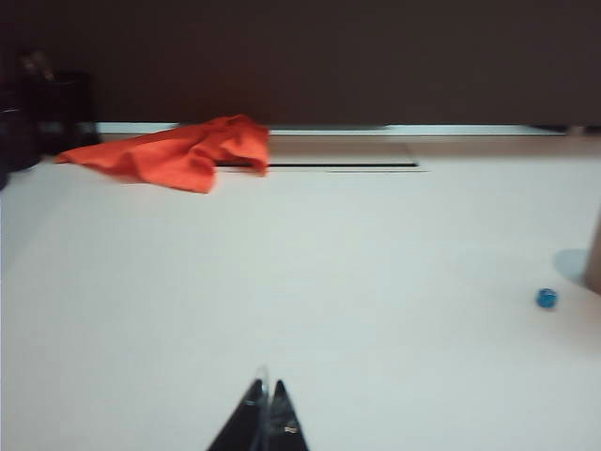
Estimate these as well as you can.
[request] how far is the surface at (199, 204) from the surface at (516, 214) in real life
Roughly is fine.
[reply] 36 centimetres.
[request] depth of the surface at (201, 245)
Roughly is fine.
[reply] 42 centimetres.
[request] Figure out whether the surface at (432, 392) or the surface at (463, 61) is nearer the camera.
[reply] The surface at (432, 392).
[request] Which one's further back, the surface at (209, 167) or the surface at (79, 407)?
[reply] The surface at (209, 167).
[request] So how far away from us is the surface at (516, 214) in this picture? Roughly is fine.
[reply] 49 centimetres.
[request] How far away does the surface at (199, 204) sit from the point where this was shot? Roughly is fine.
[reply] 49 centimetres.
